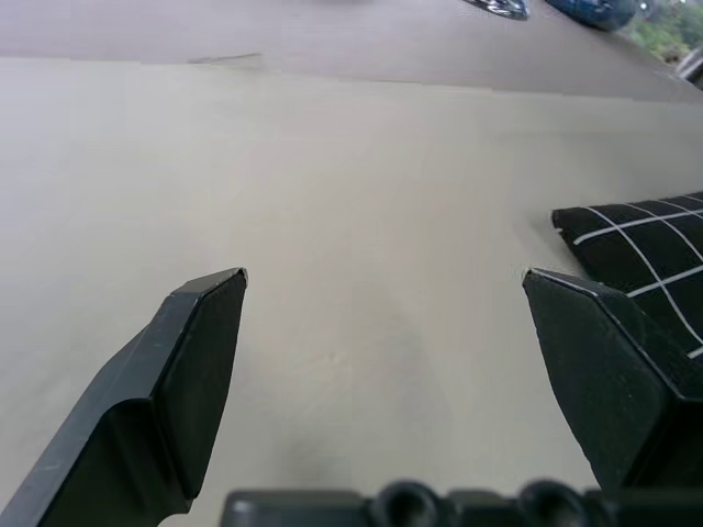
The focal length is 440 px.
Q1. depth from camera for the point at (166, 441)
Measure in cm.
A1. I'd say 6.3cm.

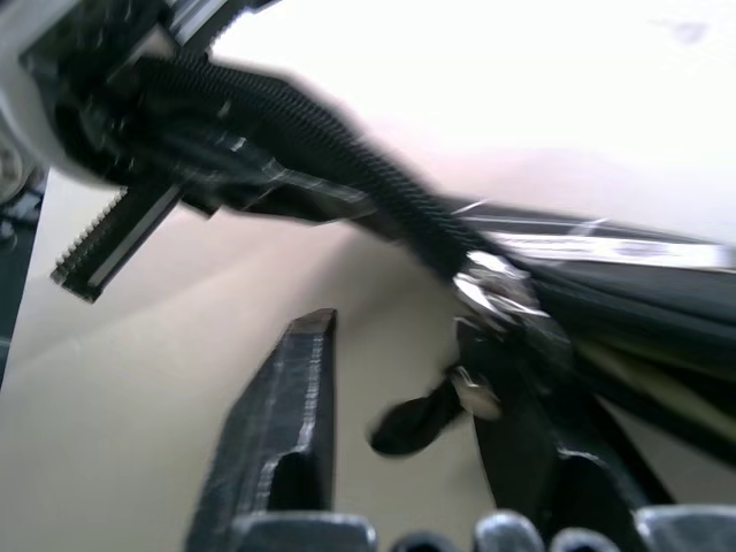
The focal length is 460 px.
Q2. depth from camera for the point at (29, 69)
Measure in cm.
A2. I'd say 11.3cm.

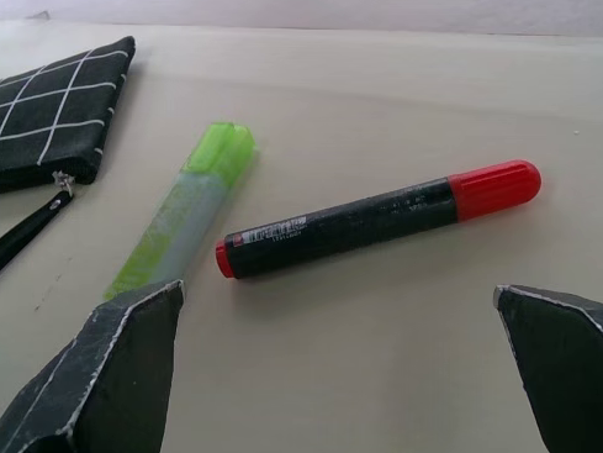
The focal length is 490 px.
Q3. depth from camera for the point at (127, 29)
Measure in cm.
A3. I'd say 35.8cm.

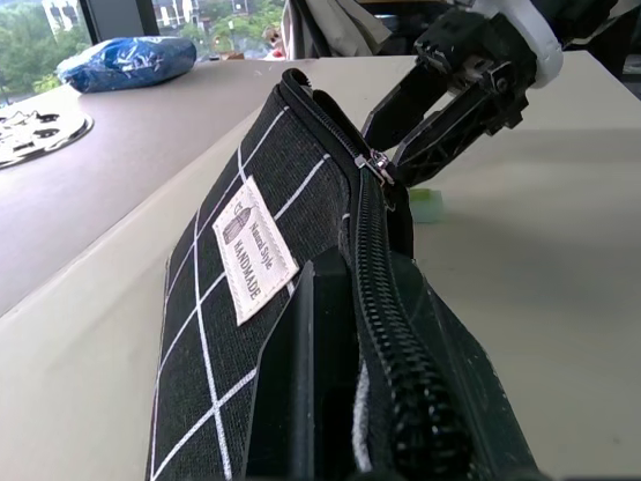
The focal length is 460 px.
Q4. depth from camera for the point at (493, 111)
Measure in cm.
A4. I'd say 23.2cm.

